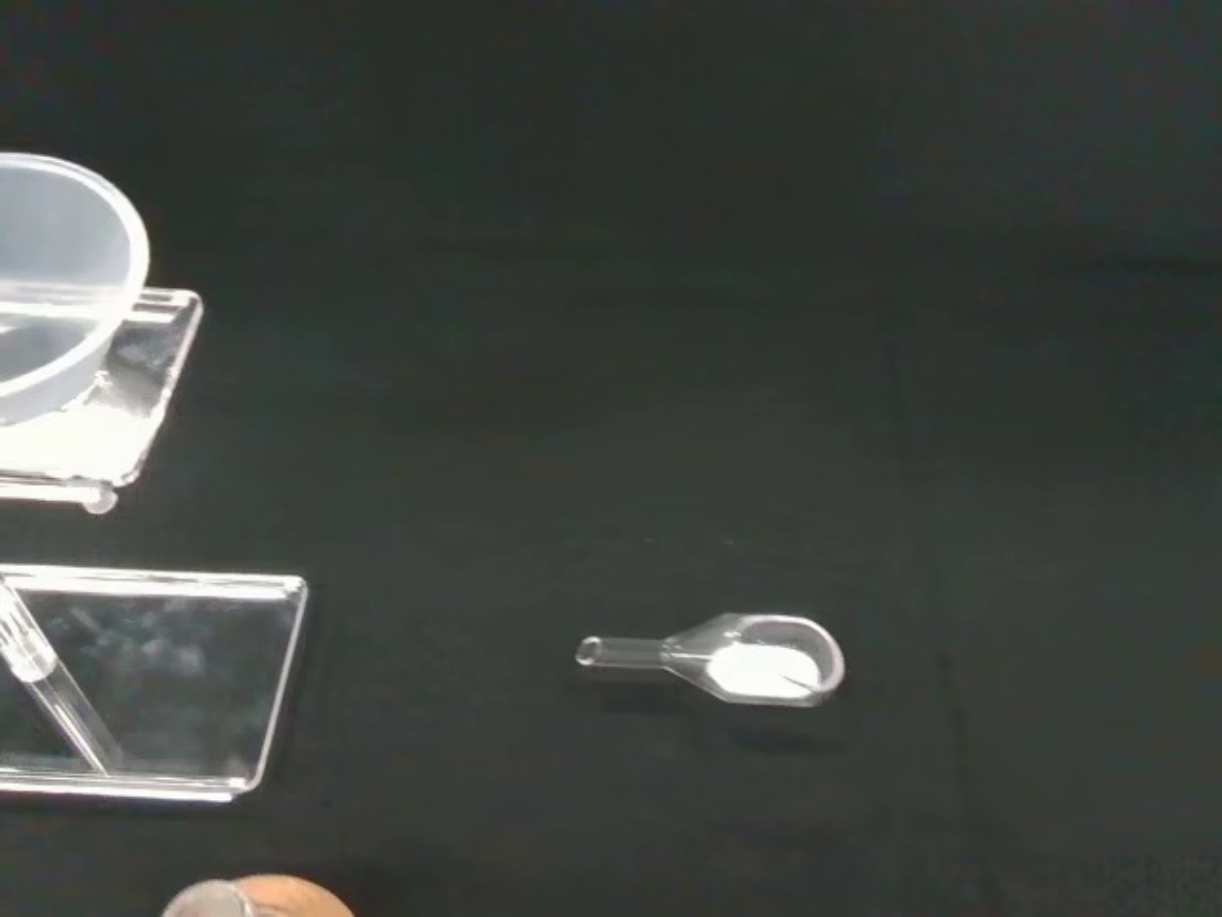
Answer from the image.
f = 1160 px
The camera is 42.7 cm above the table.
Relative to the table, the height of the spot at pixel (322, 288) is 0.0 cm.
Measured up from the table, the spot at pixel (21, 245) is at 20.2 cm.
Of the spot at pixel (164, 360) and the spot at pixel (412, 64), the spot at pixel (412, 64) is lower.
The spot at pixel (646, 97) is 6.5 cm above the table.
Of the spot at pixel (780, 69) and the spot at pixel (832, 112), the spot at pixel (832, 112) is lower.
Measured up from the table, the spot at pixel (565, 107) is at 5.6 cm.
